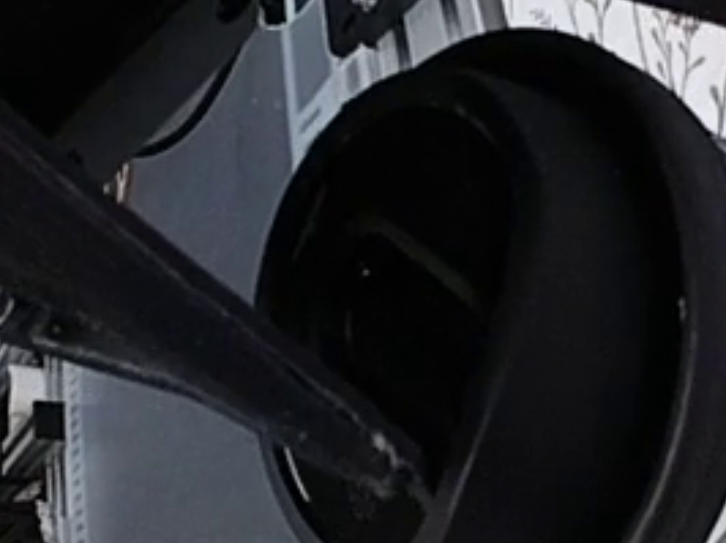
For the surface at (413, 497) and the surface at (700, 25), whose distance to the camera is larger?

The surface at (700, 25) is farther.

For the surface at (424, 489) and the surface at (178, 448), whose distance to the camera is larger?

The surface at (178, 448) is farther.

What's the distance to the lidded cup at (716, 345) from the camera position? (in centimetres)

Depth: 9.3cm.

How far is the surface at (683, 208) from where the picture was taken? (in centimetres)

It's about 9.6cm away.

